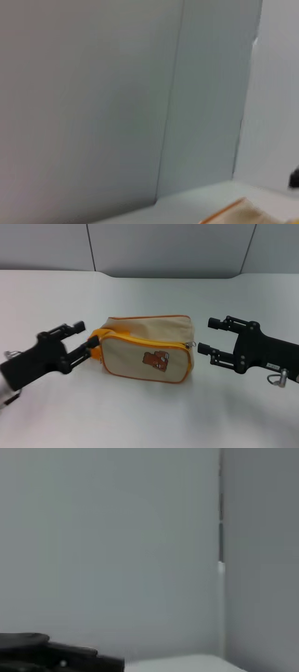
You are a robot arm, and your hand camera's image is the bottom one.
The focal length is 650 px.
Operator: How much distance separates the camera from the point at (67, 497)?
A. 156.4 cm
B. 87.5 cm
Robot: B. 87.5 cm
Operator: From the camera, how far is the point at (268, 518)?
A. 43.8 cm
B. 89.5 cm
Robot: B. 89.5 cm
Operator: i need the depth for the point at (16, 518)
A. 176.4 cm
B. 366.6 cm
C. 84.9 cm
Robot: C. 84.9 cm
